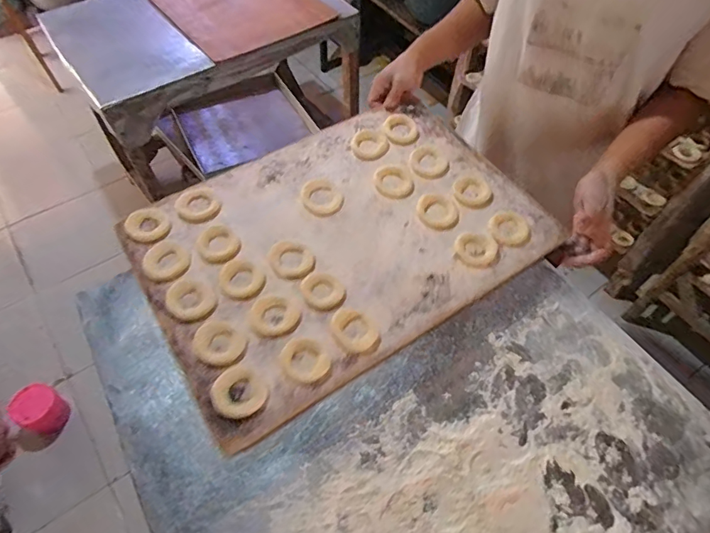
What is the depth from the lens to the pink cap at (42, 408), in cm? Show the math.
Edges: (6, 408), (70, 408)
Real size across the line of sight ≈ 19.8 cm
Size in pixels = 70 − 6 = 64 px
Focal length ≈ 470 px
Depth = focal length × real size / size in pixels = 470 × 19.8 / 64 = 145.4 cm
